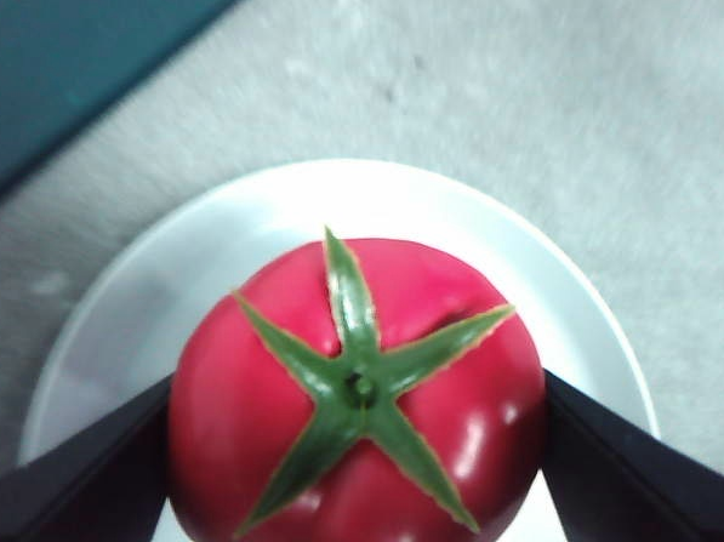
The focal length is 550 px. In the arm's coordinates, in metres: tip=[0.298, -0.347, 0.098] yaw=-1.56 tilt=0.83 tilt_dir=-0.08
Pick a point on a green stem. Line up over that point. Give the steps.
Green stem: pixel (362, 386)
Spot straight below the gripper: (364, 383)
Gap right in the image ≈ -0.002 m
Gap up in the image ≈ -0.006 m
Image right, in the arm's axes = (cos(yaw), sin(yaw)) = (cos(-1.56), sin(-1.56)) = (0.011, -1.000)
Image up, in the arm's axes = (-sin(yaw), cos(yaw)) = (1.000, 0.011)
Move = gap right × image right + gap up × image up = -0.002 × (0.011, -1.000) + (-0.006) × (1.000, 0.011) = (-0.006, 0.002) m
Goal = tip + move = (0.298, -0.347) + (-0.006, 0.002) = (0.292, -0.345) m
Length of the move = √((-0.006)² + 0.002²) = 0.006 m
Lined up before moving (within 0.02 m)? 0.006 < 0.02, so yes
